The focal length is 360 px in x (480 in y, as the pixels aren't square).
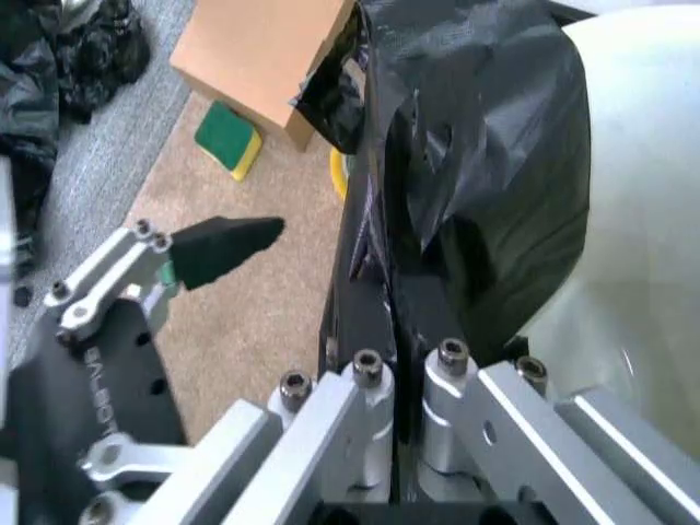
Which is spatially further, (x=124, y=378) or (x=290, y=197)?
(x=290, y=197)

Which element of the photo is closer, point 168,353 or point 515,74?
point 515,74

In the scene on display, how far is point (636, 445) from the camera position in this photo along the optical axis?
64 millimetres

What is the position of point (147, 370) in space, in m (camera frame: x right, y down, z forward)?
(-0.070, 0.027, 0.124)

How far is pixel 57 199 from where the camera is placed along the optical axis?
0.743m

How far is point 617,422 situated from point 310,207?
1.582 ft

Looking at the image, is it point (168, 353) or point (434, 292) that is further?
point (168, 353)

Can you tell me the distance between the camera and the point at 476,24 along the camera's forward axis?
125 mm

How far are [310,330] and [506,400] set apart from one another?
42.6 centimetres

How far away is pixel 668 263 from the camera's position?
9.99 inches

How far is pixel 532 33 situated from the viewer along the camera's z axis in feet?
0.393

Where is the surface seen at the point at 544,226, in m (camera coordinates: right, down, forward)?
(0.073, -0.011, 0.131)

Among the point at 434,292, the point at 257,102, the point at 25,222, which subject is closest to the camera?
the point at 434,292

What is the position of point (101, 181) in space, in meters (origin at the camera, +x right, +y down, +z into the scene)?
(-0.492, -0.127, 0.708)

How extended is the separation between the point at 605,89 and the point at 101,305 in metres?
0.267

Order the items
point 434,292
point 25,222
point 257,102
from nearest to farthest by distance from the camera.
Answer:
point 434,292 → point 257,102 → point 25,222

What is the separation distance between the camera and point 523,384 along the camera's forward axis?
0.253 ft

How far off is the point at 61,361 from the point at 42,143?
870 millimetres

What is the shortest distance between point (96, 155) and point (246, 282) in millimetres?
451

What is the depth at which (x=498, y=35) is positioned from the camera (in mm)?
123

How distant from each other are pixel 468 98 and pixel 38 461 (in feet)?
0.532

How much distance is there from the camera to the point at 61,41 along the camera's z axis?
76.6 cm

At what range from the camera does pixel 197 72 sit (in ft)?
1.928
